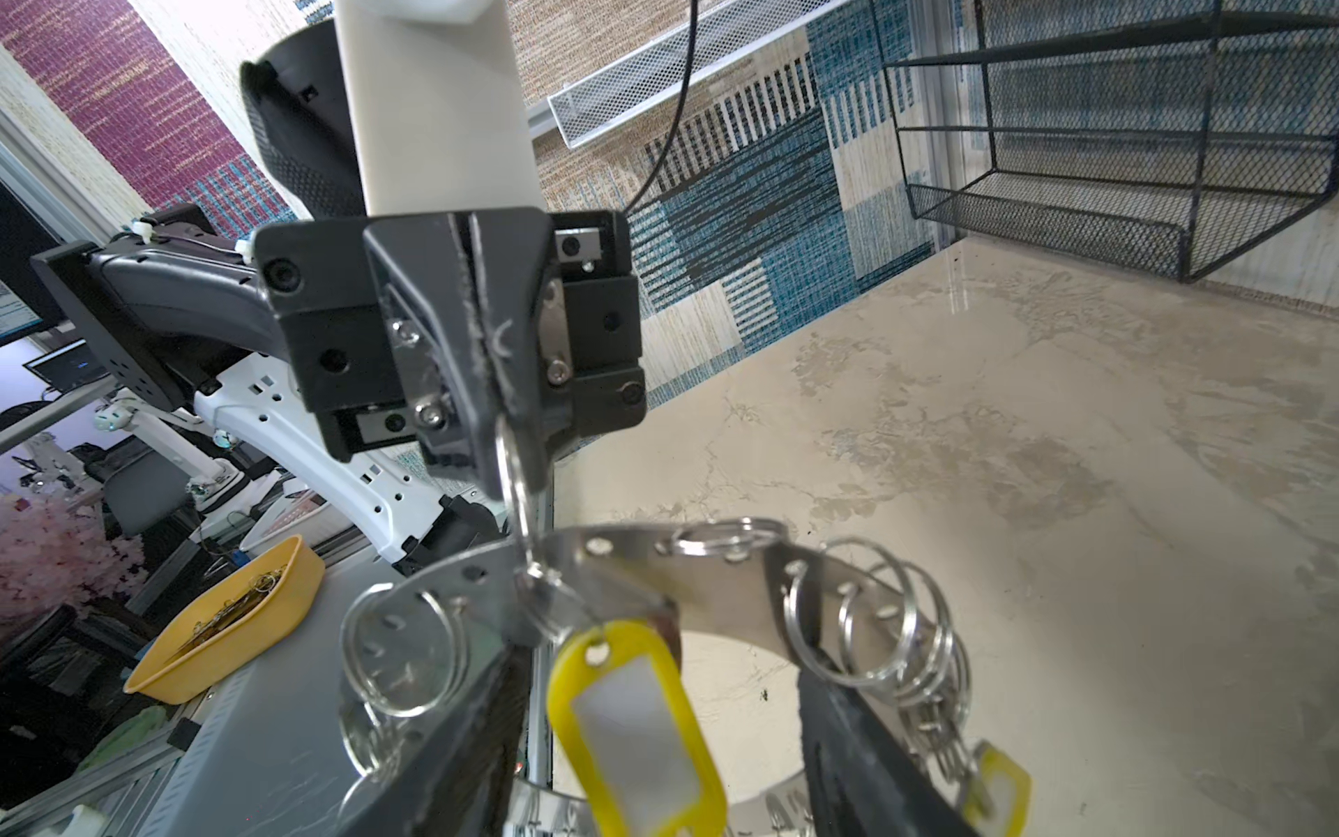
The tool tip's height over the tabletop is 26.8 centimetres.
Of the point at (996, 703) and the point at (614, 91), the point at (614, 91) is higher.
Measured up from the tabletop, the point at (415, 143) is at 36.8 centimetres.
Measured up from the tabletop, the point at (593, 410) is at 28.4 centimetres.
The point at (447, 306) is 33.9 centimetres above the tabletop.
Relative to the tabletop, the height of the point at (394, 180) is 36.4 centimetres.
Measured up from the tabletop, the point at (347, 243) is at 35.7 centimetres.
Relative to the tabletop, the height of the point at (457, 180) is 35.7 centimetres.
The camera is 35.4 centimetres above the tabletop.
